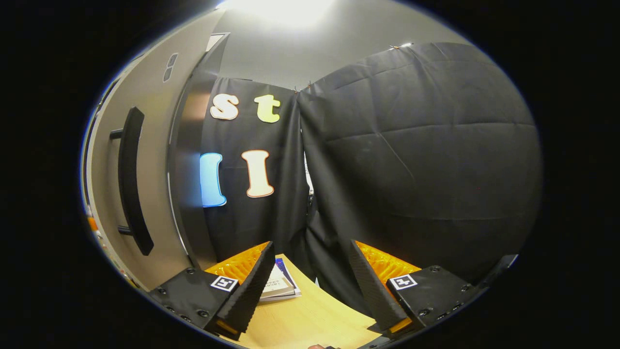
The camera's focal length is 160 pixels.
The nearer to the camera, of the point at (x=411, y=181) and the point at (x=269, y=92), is the point at (x=411, y=181).
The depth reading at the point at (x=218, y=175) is sixty-nine centimetres.
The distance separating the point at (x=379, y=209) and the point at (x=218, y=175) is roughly seventy-eight centimetres.
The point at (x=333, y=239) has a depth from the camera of seventy-eight centimetres.
